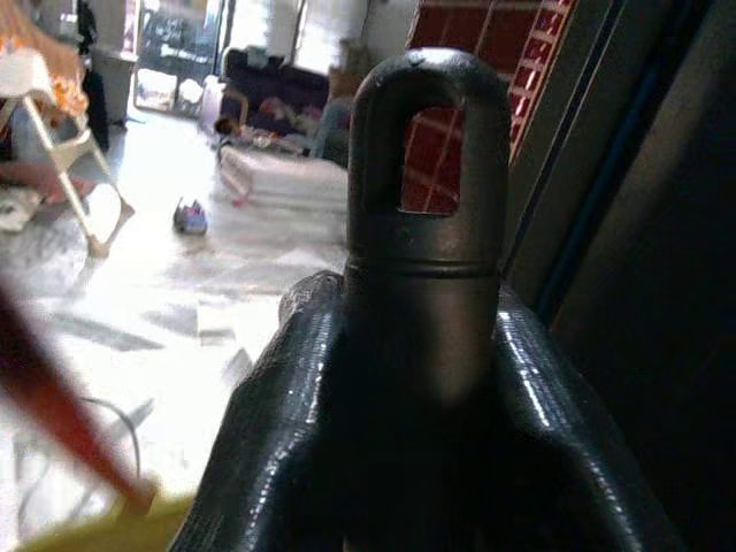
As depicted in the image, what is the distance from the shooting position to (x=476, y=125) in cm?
6.3

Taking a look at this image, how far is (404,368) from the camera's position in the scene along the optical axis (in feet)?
0.20

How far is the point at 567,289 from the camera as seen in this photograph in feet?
1.38

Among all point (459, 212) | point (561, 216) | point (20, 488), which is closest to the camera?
point (459, 212)

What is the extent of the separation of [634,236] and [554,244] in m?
0.06

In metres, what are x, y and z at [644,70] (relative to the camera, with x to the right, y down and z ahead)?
(0.200, -0.144, 0.338)

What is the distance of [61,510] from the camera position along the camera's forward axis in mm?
853

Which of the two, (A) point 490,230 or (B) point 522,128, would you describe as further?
(B) point 522,128

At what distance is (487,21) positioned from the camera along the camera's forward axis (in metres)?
0.34

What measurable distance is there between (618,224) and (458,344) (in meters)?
0.39

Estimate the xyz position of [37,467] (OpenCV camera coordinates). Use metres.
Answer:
(-0.643, 0.384, 0.916)

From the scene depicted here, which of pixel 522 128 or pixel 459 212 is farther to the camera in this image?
pixel 522 128

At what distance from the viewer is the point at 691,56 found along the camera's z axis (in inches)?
13.08

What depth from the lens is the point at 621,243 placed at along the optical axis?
15.63 inches

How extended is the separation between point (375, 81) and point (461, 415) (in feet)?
0.15

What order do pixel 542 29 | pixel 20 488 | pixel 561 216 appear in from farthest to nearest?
pixel 20 488
pixel 561 216
pixel 542 29

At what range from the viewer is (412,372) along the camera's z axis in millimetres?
62

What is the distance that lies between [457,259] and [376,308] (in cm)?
1.3

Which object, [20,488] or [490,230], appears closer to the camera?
[490,230]

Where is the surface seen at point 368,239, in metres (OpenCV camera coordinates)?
(0.000, -0.004, 0.064)

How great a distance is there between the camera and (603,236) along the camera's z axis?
1.303ft

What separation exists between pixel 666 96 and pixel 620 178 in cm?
6.5
